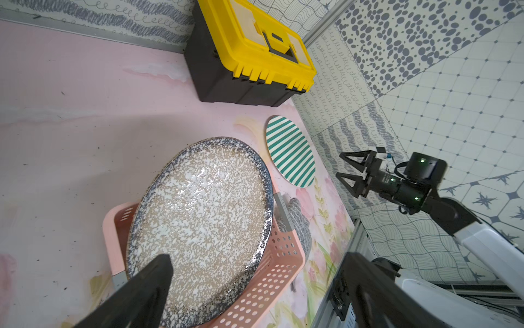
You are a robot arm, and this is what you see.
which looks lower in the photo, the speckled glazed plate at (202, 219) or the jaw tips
The jaw tips are lower in the photo.

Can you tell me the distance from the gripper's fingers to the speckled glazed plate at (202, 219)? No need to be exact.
Looks like 210 millimeters.

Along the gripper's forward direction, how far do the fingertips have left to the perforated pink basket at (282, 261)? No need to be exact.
Around 200 millimeters forward.

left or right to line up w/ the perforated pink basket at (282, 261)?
It's right for the perforated pink basket at (282, 261).

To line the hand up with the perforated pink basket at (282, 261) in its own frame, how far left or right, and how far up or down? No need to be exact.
The gripper should go 52 millimeters right and 274 millimeters down.

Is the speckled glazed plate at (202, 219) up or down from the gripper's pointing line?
In the end effector's frame, pointing straight at the speckled glazed plate at (202, 219) requires the gripper to move down.

